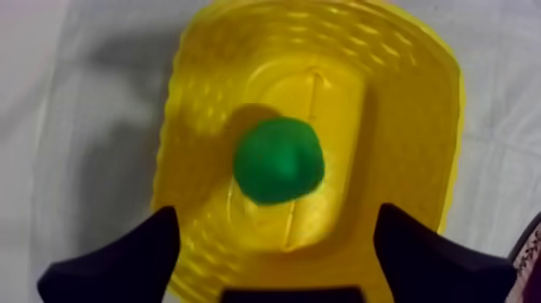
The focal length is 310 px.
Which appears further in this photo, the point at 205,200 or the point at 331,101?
the point at 331,101

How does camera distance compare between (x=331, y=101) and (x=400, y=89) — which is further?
(x=331, y=101)

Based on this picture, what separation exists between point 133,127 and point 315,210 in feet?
0.665

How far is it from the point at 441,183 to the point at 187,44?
0.619ft

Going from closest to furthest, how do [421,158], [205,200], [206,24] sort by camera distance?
1. [206,24]
2. [421,158]
3. [205,200]

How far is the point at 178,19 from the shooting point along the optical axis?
0.973 ft

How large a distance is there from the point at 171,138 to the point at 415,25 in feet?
0.587

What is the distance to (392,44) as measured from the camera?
21.6 centimetres

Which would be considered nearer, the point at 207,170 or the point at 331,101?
the point at 207,170

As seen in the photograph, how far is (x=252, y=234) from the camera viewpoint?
11.63 inches

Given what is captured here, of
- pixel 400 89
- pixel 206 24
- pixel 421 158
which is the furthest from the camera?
pixel 400 89

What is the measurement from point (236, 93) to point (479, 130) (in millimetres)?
265

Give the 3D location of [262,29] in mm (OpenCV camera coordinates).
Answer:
(-7, -99, 233)

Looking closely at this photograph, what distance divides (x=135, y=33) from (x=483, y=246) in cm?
46.2

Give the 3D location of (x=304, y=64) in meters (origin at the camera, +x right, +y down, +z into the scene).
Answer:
(0.033, -0.086, 0.288)

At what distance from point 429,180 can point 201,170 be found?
17.7 centimetres

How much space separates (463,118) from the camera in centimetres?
17.9

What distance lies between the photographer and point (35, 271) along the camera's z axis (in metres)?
0.306

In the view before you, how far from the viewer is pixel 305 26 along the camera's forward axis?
0.770 feet

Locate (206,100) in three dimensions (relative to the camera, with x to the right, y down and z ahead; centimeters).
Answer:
(-5.0, -4.2, 24.0)

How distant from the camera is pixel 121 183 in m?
0.301

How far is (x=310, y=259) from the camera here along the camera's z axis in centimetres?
28.9

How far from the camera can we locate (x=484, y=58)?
286 millimetres
